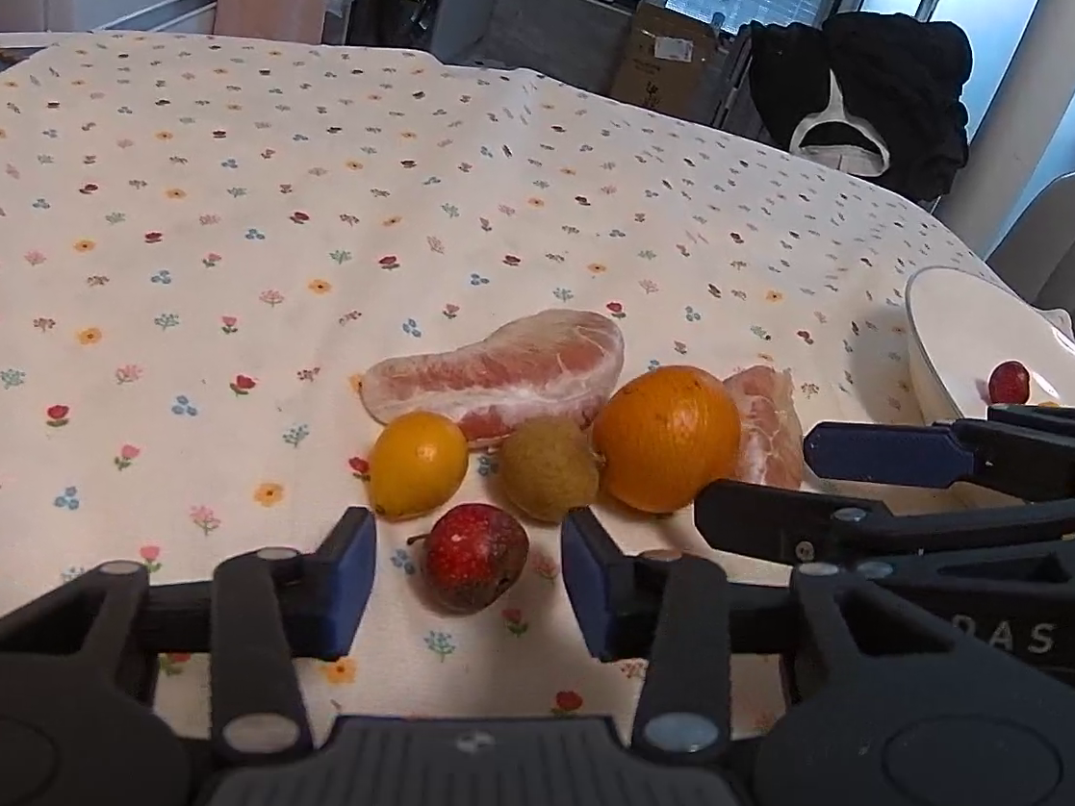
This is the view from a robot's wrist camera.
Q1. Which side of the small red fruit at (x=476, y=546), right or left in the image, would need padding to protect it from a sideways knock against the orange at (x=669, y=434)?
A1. right

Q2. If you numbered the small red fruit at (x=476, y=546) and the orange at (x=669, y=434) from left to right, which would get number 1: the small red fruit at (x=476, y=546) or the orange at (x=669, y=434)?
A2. the small red fruit

